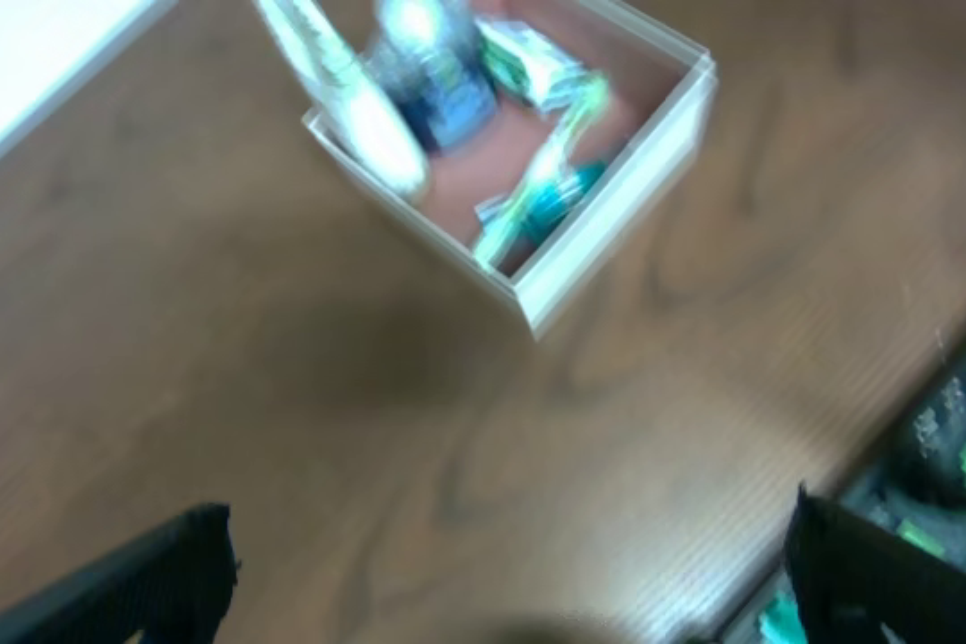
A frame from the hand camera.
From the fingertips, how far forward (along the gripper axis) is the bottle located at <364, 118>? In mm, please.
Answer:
281 millimeters
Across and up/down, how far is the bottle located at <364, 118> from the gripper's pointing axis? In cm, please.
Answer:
Left: 7.8 centimeters; up: 3.1 centimeters
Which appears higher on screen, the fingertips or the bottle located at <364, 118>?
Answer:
The bottle located at <364, 118>
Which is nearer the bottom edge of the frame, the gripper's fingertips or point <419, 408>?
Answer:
The gripper's fingertips
